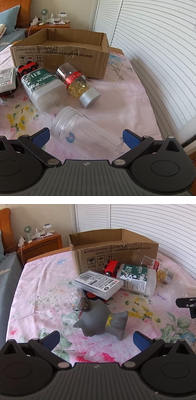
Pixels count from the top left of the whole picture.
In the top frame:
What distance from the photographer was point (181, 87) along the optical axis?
30.0 cm

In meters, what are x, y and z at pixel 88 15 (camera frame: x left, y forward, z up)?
(0.095, 1.224, 1.125)

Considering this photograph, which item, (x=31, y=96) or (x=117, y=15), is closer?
(x=31, y=96)

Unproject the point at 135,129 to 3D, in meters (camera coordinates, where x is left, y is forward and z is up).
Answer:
(-0.071, 0.199, -0.058)

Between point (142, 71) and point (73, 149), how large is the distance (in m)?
0.476

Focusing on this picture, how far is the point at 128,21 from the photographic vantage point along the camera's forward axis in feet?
1.803

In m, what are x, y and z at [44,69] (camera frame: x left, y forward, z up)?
(0.110, 0.211, 0.061)

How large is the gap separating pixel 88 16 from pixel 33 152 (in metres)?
1.648

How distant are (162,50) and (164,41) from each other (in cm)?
3.7

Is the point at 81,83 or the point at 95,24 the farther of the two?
the point at 95,24

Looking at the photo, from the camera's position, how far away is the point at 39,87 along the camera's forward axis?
170 millimetres

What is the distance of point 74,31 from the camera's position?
1.298 ft

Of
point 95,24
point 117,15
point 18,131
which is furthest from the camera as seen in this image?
point 95,24

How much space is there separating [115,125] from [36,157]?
0.162m

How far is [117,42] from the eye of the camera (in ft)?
2.325

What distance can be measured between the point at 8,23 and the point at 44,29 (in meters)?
0.924

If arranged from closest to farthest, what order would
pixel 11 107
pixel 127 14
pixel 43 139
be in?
1. pixel 43 139
2. pixel 11 107
3. pixel 127 14

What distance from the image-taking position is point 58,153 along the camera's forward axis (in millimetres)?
143

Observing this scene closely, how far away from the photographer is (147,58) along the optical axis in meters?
0.456

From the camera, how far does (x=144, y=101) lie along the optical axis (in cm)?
25.9

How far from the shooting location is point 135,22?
0.494 meters

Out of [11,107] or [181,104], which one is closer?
[11,107]

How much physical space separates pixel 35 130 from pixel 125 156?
155mm
